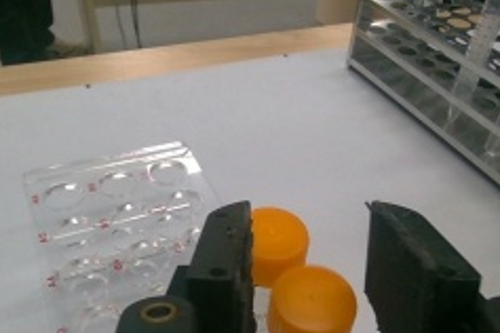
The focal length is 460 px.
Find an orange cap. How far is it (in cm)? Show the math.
Position in the image: (311, 315)
Opposite edges: (270, 302), (351, 322)
Apparent size = sqrt((351 - 270)^2 + (322 - 302)^2) = 83 px
Physical size ≈ 1.8 cm
Distance from the camera = focal length * physical size / apparent size = 460 * 1.8 / 83 = 10.0 cm
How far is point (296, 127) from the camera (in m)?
0.383
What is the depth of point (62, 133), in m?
0.352
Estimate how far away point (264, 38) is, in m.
0.547
